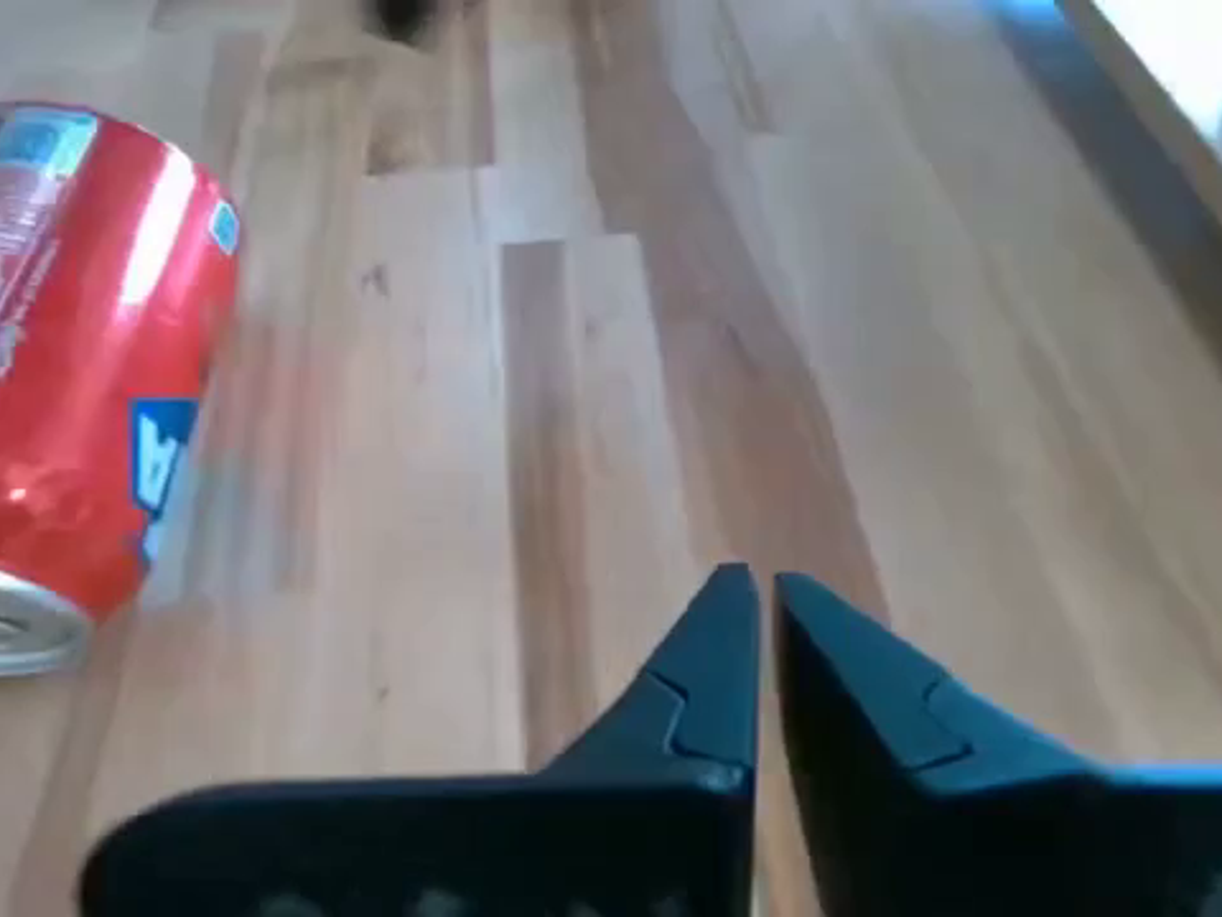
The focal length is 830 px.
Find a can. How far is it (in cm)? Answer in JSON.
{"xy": [57, 250], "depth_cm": 17.0}
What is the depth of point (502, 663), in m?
0.19
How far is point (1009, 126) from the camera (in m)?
0.31
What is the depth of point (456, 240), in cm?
26.3
